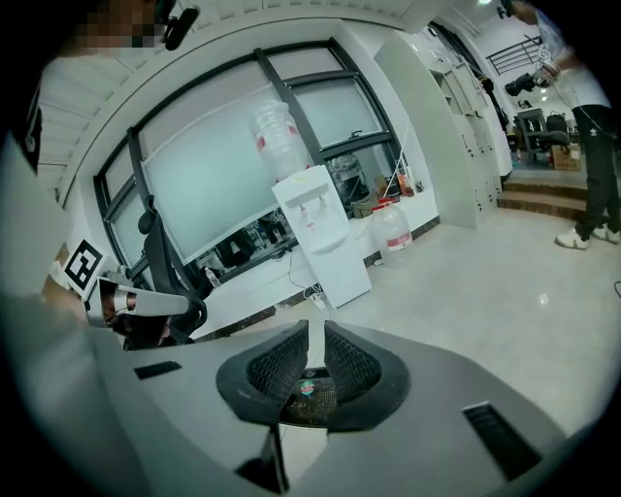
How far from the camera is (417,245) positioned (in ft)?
3.724

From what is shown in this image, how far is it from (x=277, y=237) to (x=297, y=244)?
0.233 m

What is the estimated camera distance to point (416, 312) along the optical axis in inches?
24.64

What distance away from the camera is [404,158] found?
1209mm

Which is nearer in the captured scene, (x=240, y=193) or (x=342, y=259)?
(x=342, y=259)

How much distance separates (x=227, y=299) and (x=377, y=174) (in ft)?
6.598

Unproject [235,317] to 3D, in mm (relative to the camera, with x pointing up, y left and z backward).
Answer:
(-608, 682, -1133)

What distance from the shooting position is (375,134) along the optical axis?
1235 mm

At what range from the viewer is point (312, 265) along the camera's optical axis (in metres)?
0.816

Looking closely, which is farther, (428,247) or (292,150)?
(428,247)

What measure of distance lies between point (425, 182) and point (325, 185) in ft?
3.831

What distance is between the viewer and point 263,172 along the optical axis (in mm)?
1226

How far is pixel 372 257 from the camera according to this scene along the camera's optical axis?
1193 millimetres

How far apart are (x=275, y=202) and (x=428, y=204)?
1487 mm

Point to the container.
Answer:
(308, 400)

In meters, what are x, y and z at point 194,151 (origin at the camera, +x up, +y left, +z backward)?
(0.934, 1.139, -1.028)

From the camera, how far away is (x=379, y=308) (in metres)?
0.776

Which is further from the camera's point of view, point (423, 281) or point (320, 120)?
point (320, 120)
